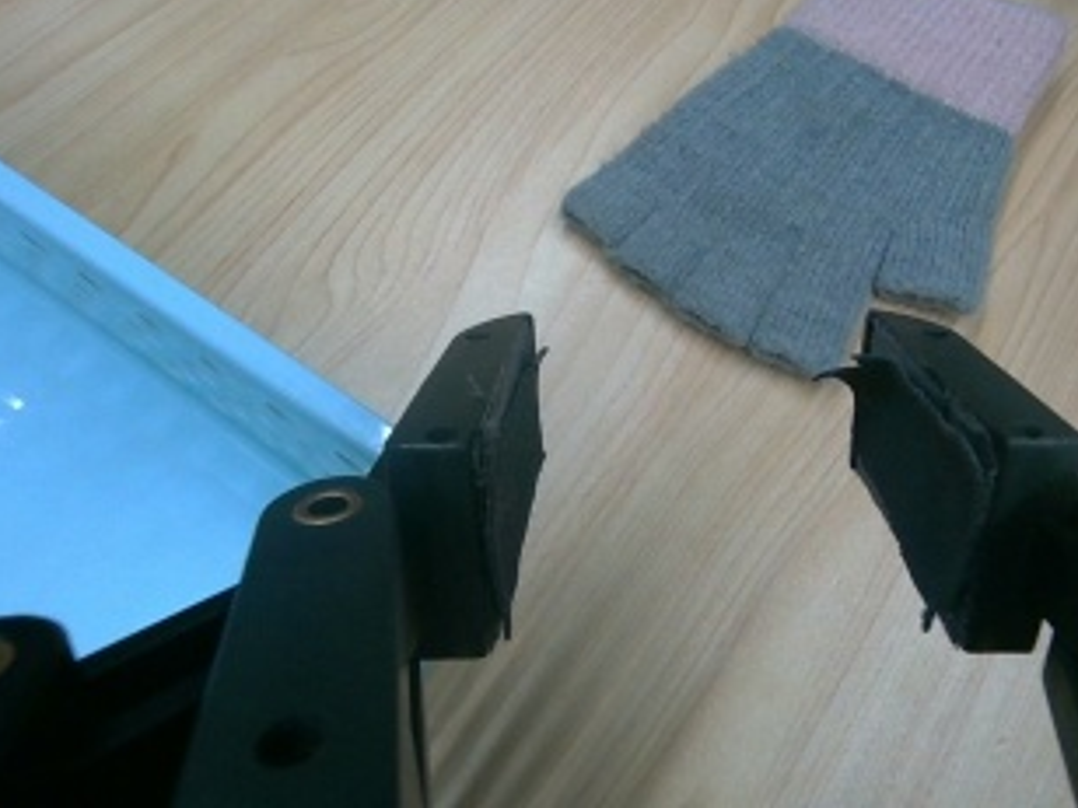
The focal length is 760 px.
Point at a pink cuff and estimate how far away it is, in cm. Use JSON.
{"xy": [971, 47], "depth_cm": 24.4}
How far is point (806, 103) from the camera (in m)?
0.237
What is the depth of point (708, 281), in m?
0.213
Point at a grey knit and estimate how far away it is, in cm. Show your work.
Pixel: (803, 190)
Opposite edges: (645, 130), (976, 290)
Size in the image = sqrt((976 - 645)**2 + (290 - 130)**2) = 368 px
Real size ~ 10.9 cm
Depth = focal length * real size / size in the image = 760 * 10.9 / 368 = 22.5 cm
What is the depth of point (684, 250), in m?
0.217
